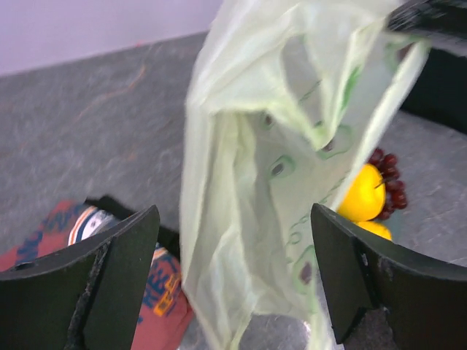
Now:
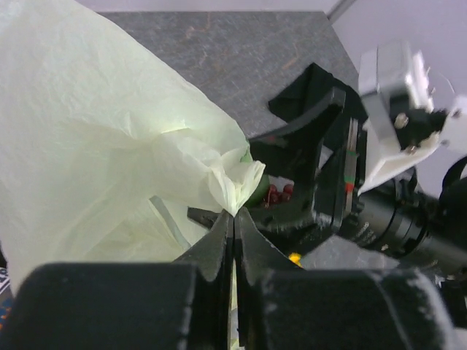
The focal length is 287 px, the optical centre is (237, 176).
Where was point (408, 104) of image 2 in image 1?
moved
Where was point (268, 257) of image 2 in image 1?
on the gripper
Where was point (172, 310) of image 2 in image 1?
on the gripper
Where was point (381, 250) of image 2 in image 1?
moved
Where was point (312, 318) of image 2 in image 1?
on the gripper
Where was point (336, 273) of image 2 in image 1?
on the gripper
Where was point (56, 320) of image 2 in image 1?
on the gripper
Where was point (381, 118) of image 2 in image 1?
moved
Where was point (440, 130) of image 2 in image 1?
moved
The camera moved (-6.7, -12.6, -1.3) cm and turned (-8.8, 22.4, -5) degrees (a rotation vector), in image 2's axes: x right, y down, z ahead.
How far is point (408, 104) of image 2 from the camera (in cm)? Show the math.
In image 1: it moved, so can't triangulate
Depth ≈ 13.4 cm
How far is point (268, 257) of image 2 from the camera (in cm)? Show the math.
In image 1: it moves with the camera, so can't triangulate
Depth ≈ 8.4 cm
